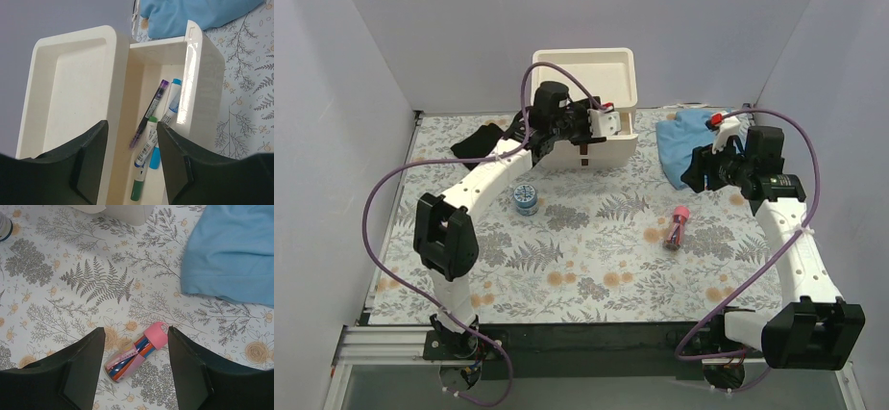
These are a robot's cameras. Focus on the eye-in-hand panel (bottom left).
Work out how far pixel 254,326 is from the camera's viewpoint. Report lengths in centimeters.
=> 34.1 centimeters from the camera.
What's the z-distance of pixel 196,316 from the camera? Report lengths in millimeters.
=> Close to 355 millimeters.
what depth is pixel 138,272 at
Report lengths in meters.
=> Roughly 0.379 meters.
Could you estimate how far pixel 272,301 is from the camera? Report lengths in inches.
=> It's 12.8 inches away.
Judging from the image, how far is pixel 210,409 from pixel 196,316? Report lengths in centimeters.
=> My estimate is 30.1 centimeters.
